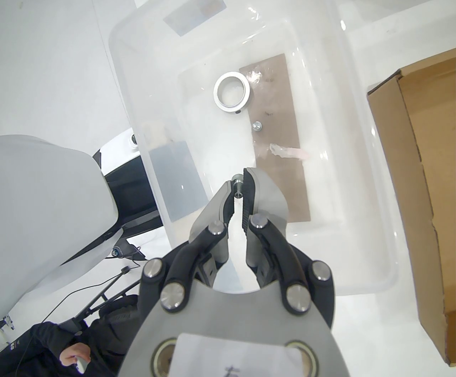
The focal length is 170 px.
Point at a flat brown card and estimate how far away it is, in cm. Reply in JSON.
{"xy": [281, 106], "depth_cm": 21.9}
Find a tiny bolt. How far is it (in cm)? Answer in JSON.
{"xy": [257, 125], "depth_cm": 22.1}
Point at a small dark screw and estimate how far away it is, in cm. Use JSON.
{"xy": [238, 185], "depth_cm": 12.8}
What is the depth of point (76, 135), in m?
1.198
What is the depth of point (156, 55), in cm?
20.0
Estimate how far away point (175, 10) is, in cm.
15.7
